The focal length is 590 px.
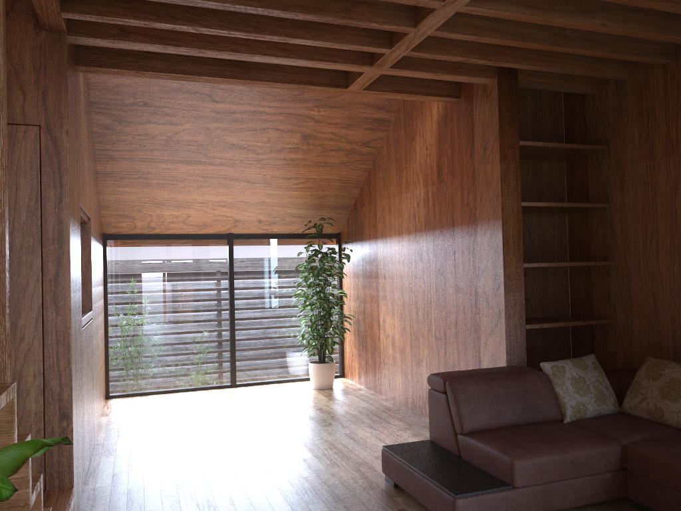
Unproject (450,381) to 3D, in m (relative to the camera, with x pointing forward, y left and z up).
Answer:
(3.09, -0.53, -0.64)

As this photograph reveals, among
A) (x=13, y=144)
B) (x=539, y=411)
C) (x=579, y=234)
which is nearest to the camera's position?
(x=13, y=144)

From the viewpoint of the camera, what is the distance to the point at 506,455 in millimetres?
2632

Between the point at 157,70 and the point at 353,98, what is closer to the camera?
the point at 157,70

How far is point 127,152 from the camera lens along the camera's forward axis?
475 cm

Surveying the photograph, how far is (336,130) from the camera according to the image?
5029 millimetres

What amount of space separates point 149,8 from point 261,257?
3.62m

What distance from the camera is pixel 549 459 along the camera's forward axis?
8.61ft

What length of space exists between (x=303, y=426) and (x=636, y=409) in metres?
2.28

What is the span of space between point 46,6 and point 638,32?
2763 mm

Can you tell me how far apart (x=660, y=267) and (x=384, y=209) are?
2373 millimetres

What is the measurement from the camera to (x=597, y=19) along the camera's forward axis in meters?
2.85

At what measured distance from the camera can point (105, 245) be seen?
558 centimetres

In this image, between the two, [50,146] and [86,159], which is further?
[86,159]

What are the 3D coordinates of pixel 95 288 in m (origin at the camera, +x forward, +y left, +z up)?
(4.42, 1.91, -0.22)

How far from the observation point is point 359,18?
2727 millimetres

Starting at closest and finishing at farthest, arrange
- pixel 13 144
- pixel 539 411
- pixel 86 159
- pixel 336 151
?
pixel 13 144 < pixel 539 411 < pixel 86 159 < pixel 336 151

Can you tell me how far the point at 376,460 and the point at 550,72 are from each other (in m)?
2.66

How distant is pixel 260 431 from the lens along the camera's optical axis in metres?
4.27

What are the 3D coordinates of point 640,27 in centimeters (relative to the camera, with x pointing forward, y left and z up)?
(294, -145, 115)

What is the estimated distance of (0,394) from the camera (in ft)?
4.31

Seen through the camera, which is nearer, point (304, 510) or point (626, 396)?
point (304, 510)

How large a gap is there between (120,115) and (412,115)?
7.34 feet
